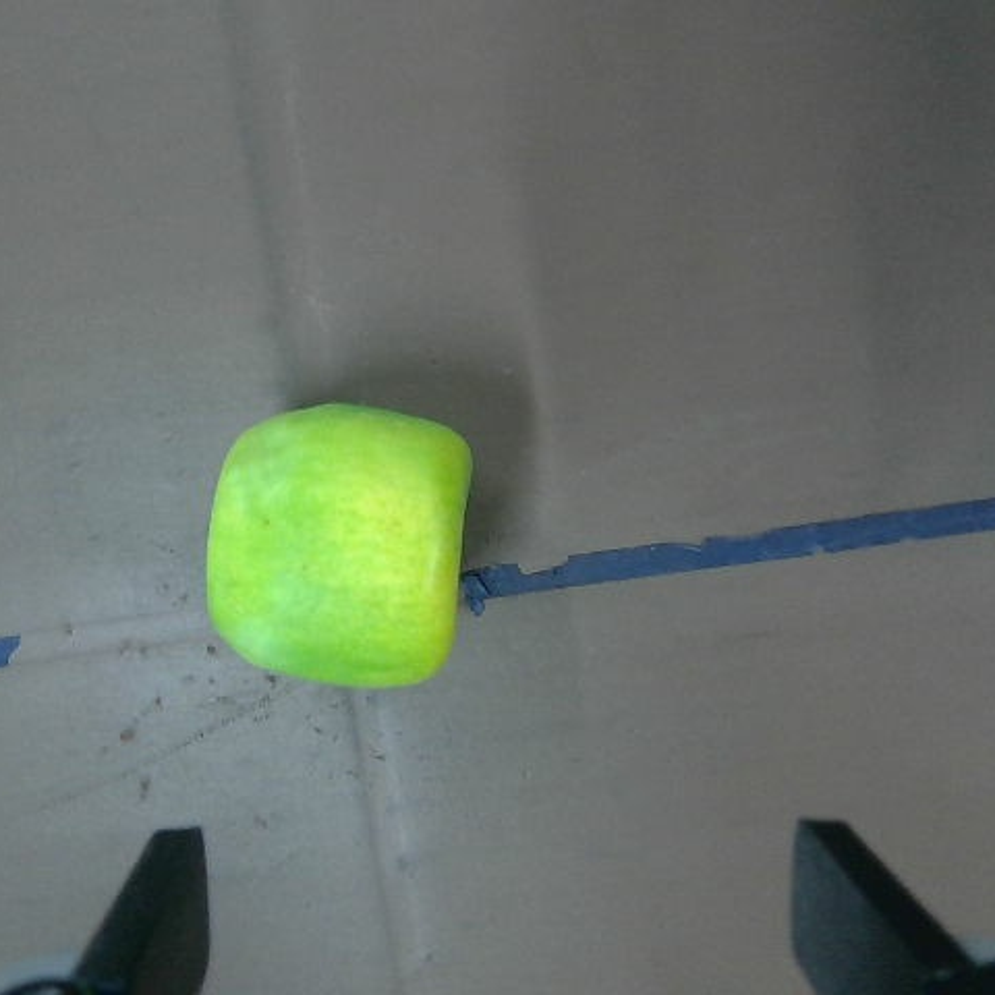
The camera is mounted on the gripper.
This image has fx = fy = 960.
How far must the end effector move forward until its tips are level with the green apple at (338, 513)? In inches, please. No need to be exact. 3
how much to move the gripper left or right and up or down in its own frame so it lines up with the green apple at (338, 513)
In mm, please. 33 left; 48 up
